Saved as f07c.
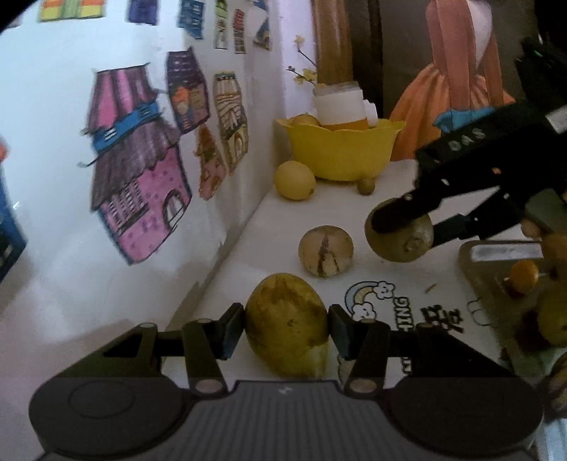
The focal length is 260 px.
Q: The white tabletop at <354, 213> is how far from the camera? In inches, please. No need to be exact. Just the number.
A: 13
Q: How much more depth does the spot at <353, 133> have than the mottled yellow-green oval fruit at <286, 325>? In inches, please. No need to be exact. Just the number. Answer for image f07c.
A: 8
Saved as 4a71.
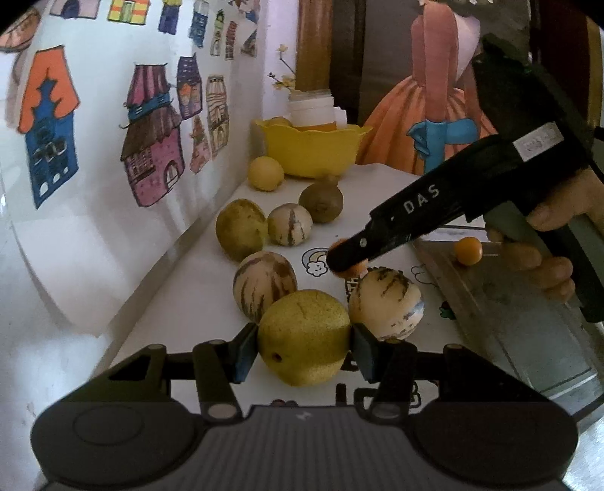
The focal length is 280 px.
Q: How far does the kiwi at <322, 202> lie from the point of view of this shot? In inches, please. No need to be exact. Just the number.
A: 13
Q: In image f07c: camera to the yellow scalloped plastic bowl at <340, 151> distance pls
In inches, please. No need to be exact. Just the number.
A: 14
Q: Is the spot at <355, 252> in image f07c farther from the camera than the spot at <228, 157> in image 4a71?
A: Nope
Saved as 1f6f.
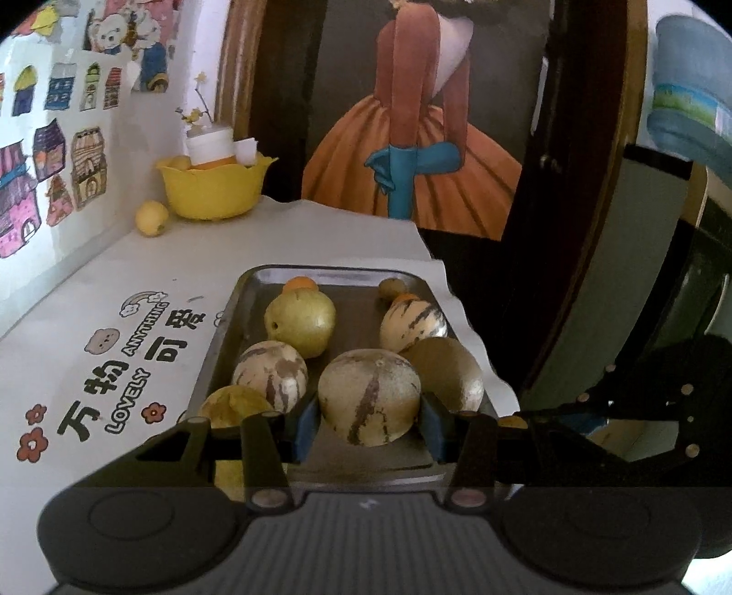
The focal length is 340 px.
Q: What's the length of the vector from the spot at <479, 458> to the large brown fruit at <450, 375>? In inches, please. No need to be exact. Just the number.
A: 5
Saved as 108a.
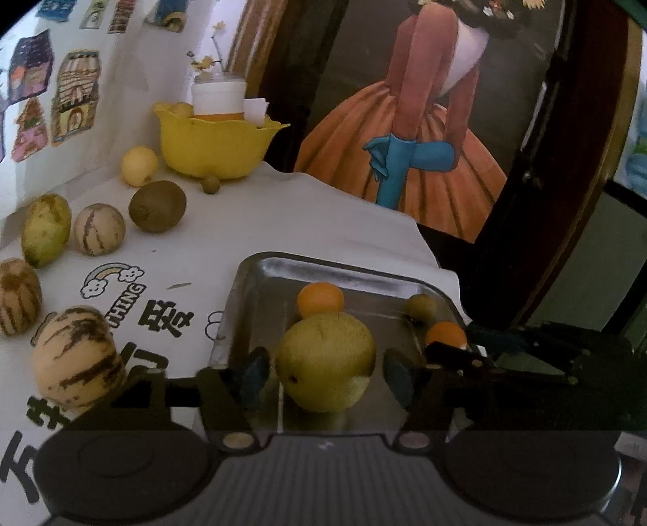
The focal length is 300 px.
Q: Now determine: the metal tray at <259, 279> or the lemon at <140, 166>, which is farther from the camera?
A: lemon
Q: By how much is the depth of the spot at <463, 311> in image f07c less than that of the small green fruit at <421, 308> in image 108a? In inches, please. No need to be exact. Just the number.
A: 3
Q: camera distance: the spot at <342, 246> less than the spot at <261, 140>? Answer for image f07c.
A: Yep
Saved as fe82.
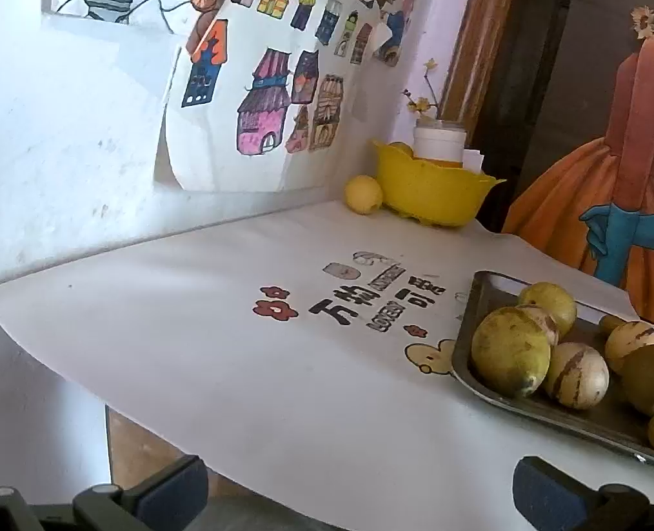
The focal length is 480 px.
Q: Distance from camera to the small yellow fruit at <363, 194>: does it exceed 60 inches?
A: Nope
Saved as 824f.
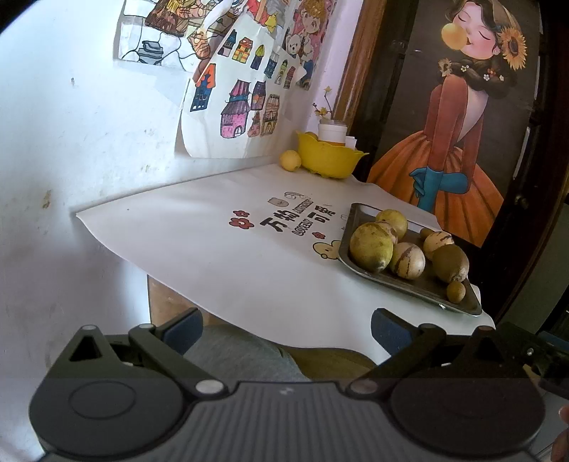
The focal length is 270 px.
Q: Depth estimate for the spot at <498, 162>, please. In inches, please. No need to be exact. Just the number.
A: 30
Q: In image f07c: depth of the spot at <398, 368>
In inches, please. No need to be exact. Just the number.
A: 6
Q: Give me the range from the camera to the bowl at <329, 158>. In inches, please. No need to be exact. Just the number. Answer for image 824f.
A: 26
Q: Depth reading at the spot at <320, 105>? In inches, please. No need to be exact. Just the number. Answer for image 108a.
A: 26
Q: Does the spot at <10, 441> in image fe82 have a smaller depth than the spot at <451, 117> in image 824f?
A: Yep
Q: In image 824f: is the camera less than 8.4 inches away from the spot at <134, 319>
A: Nope
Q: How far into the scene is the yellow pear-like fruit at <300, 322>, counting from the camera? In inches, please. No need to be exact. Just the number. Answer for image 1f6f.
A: 9
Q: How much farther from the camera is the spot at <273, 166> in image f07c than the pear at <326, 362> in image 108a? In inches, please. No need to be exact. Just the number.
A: 11
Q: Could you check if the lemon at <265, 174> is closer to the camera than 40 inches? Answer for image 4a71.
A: Yep
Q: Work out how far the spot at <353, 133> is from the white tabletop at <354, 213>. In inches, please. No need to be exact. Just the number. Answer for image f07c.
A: 4
